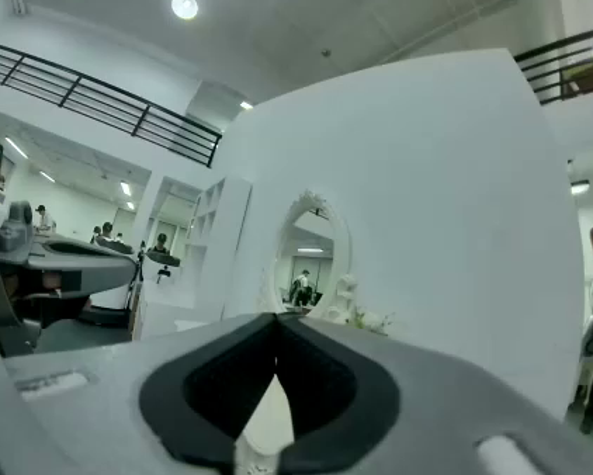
**distance camera pixel [180, 49]**
About 10.9 ft

**For the log: distance between pixel [114, 82] and pixel [291, 28]?**
About 12.7 ft

**What distance is pixel [117, 304] from the camera at?**
About 7.9 ft

**What's the depth of pixel [302, 37] in this frame?**
About 11.1 ft

**Quick one: depth of pixel [114, 82]?**
About 8.6 ft

**Pixel [291, 28] is how far from the camera?**
About 10.5 ft

**Where along the depth axis is pixel [409, 235], counting from the camera?**
About 2.4 ft

**does the camera sit more than 0.1 ft from pixel [401, 350]
Return a boolean.**
True

